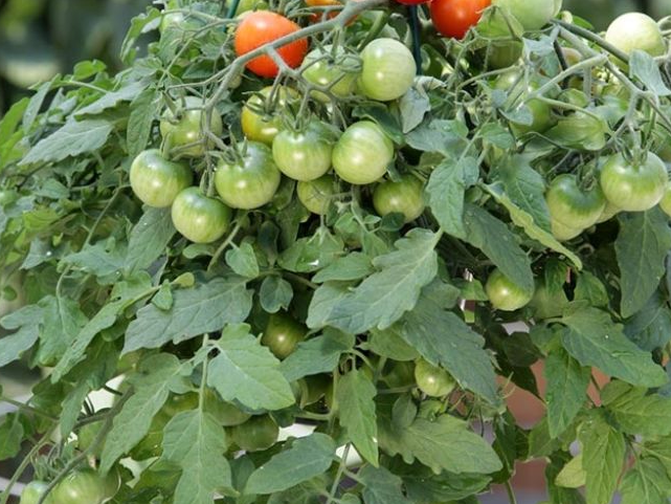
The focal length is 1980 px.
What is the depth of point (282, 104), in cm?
77.5
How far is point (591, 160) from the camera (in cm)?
77.5
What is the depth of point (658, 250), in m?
0.78
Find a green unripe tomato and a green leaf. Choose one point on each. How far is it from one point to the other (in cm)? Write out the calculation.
Green unripe tomato: pixel (634, 181), depth ≈ 74.7 cm
Green leaf: pixel (197, 478), depth ≈ 73.5 cm
Difference in the image plane ≈ 19.8 cm
Depth difference = 74.7 - 73.5 = 1.2 cm
Straight-line distance = √(difference in the image plane² + depth difference²) = √(19.8² + 1.2²) = 19.8 cm
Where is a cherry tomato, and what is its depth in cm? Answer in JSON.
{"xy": [268, 34], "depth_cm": 78.5}
